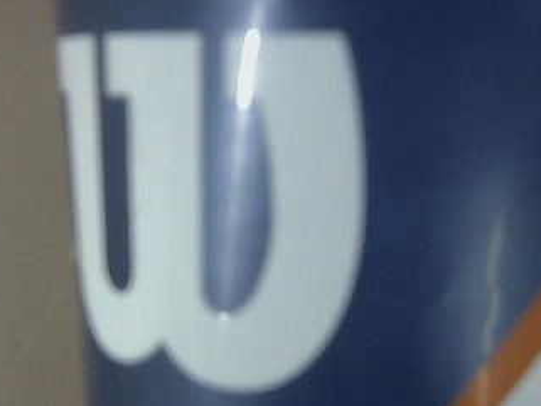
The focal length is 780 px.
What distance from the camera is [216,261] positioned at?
11.1 cm

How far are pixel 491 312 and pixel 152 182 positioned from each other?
0.054 m

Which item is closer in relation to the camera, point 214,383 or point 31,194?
point 214,383

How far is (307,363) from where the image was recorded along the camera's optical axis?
0.334 feet

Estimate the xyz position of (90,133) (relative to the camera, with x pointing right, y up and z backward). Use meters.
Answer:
(-0.031, 0.012, -0.135)

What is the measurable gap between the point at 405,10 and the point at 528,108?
0.063 feet

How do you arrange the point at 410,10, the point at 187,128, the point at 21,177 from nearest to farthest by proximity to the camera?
the point at 410,10
the point at 187,128
the point at 21,177

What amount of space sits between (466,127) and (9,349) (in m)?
0.164

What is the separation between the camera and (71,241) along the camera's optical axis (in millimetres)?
214

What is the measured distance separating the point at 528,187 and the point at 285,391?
0.041m

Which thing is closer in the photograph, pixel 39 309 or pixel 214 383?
pixel 214 383

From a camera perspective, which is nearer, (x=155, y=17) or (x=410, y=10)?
(x=410, y=10)

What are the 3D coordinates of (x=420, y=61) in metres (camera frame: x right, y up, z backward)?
(0.018, 0.017, -0.095)

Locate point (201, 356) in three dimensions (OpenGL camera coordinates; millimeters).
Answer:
(-10, -23, -114)

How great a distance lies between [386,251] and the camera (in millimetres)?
95

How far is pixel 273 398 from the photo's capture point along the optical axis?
10.5 centimetres

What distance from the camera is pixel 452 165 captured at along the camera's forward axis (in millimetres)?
93

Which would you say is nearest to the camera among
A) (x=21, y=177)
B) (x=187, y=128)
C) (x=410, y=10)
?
(x=410, y=10)

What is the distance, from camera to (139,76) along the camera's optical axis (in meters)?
0.121

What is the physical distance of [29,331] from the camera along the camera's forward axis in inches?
8.50

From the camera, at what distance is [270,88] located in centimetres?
10.2

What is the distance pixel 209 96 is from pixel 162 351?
0.039m
